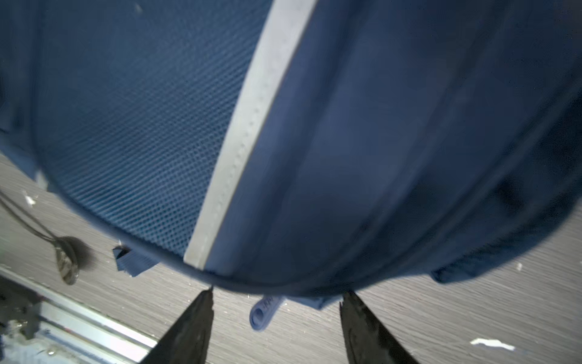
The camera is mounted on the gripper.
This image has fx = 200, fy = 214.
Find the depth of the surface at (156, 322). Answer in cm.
24
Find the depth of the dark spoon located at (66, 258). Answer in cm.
23
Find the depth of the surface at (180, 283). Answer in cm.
22
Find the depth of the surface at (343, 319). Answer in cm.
9
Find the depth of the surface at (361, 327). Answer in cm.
7
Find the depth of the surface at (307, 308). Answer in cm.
20
